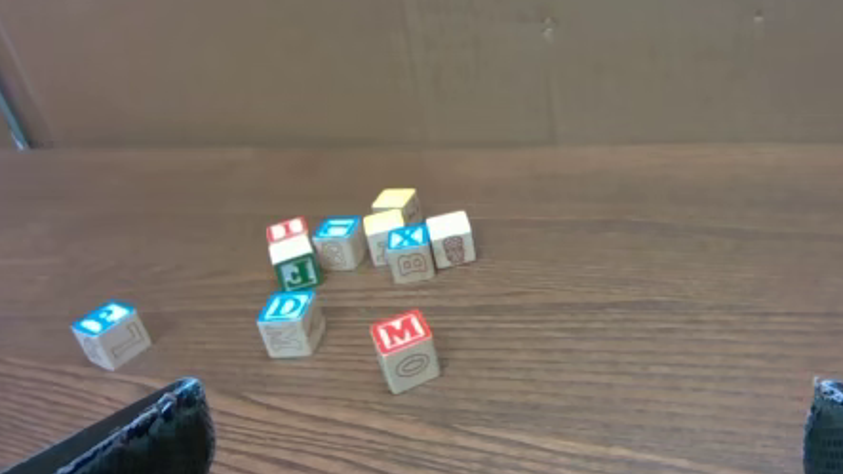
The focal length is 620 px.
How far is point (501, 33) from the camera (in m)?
0.61
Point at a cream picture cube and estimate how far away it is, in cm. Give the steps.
Pixel: (111, 332)
Opposite edges: (97, 310), (127, 361)
Span in pixels = sqrt((127 - 97)**2 + (361 - 310)**2) = 59 px
Physical span ~ 4.0 cm
Distance = focal length * physical span / span in pixels = 620 * 4.0 / 59 = 42.0 cm
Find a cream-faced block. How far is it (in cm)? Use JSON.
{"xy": [398, 198], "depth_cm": 51.1}
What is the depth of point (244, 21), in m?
0.71
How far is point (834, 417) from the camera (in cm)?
8.7
